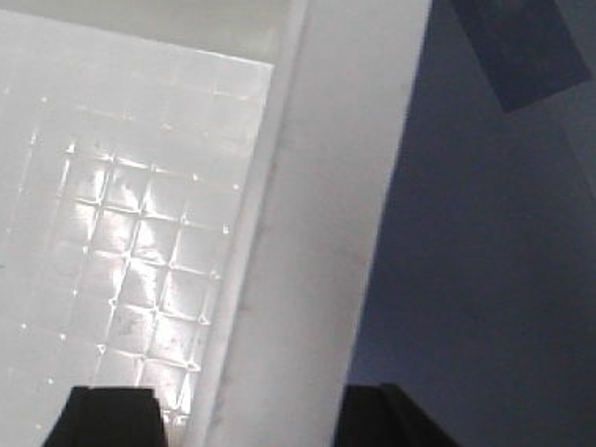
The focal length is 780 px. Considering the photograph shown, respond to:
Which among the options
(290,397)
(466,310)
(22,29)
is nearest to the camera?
(290,397)

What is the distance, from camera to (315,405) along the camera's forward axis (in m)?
0.083

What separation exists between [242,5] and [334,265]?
0.189 meters

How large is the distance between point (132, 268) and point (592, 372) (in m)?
0.927

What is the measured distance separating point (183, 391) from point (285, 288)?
247 mm

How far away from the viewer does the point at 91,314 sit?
0.350 meters

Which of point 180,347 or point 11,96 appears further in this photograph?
point 11,96

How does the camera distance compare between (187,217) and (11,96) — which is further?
(11,96)

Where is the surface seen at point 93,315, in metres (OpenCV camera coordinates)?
(-0.094, 0.043, 0.349)

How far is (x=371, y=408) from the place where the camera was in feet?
0.358

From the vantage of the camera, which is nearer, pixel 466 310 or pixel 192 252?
pixel 192 252

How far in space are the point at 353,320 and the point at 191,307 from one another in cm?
24.8

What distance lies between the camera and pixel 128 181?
372 millimetres

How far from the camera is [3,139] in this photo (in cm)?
41.4

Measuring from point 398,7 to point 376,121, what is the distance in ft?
0.052

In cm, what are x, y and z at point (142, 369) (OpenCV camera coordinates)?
(-6.7, 6.3, 33.0)

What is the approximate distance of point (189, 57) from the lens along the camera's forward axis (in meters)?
0.355

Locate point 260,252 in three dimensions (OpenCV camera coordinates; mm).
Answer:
(-4, 3, 88)

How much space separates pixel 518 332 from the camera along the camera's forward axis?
113.8 cm

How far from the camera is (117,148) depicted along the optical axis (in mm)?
376

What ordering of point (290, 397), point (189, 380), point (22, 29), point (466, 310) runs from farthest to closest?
1. point (466, 310)
2. point (22, 29)
3. point (189, 380)
4. point (290, 397)

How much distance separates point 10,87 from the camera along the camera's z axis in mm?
403
